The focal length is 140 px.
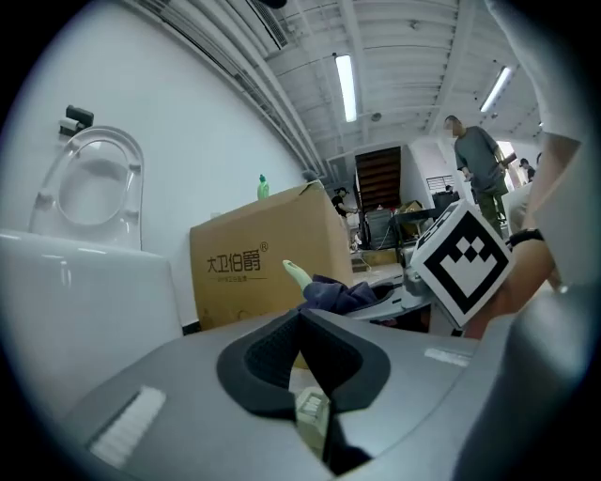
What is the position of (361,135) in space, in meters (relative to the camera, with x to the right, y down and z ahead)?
(1.264, -2.237, 2.526)

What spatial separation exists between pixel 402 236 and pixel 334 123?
2484 millimetres

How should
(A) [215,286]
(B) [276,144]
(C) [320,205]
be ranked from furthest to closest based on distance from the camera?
(B) [276,144], (A) [215,286], (C) [320,205]

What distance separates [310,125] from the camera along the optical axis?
224.4 cm

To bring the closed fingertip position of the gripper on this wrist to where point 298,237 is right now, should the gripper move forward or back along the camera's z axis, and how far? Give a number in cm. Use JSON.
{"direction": "forward", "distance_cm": 33.1}

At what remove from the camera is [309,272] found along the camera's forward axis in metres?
0.424

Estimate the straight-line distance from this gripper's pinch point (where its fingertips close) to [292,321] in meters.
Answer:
0.023

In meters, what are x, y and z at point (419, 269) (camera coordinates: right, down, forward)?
(0.081, 0.020, 0.081)

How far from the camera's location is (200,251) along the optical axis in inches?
25.13

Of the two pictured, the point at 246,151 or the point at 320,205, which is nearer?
the point at 320,205

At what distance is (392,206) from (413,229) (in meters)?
1.947

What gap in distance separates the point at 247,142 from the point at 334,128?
6.349ft

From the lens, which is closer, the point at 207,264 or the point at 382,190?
the point at 207,264

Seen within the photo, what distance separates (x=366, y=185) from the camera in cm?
362.4

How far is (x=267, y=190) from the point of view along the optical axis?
2.268 feet

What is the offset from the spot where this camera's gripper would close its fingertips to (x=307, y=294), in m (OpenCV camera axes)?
(-0.002, 0.012, 0.052)

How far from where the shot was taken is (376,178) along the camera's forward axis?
341.5 cm

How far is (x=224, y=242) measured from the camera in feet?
1.830

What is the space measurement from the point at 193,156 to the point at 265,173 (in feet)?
3.068

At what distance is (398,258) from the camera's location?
2300 millimetres

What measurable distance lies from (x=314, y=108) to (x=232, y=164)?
1.905 meters

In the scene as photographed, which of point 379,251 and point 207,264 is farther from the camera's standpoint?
point 379,251

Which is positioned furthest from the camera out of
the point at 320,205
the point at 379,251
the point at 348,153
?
the point at 348,153

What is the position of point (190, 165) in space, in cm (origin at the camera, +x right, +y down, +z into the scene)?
(-73.6, -48.7, 72.9)

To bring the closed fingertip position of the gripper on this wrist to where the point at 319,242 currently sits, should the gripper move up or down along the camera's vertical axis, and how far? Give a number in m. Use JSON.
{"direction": "up", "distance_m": 0.044}

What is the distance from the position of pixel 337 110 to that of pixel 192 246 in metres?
2.829

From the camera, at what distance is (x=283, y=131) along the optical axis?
1.995 meters
